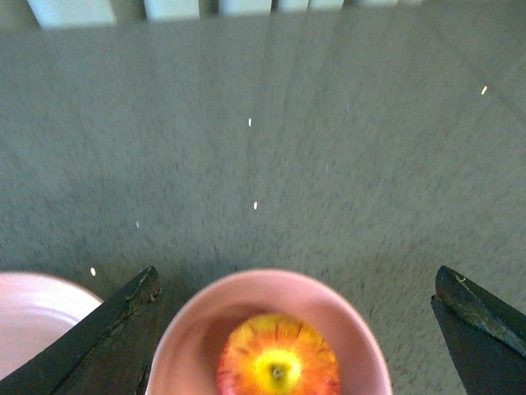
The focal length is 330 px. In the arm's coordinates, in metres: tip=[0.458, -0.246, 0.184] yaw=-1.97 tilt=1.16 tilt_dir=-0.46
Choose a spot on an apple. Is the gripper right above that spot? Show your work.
Apple: at (278, 369)
Where the gripper would land: (253, 340)
Offset right in the picture ~ 0.013 m
Offset up in the picture ~ -0.013 m
Picture right, in the arm's axes = (cos(yaw), sin(yaw)) = (cos(-1.97), sin(-1.97)) = (-0.389, -0.921)
Picture up, in the arm's axes = (-sin(yaw), cos(yaw)) = (0.921, -0.389)
Move = offset right * picture right + offset up * picture up = 0.013 * (-0.389, -0.921) + (-0.013) * (0.921, -0.389) = (-0.017, -0.007) m
Goal = tip + move = (0.458, -0.246) + (-0.017, -0.007) = (0.441, -0.253) m
Length of the move = sqrt((-0.017)**2 + (-0.007)**2) = 0.018 m
Lined up (within 0.02 m)? 0.018 < 0.02, so yes
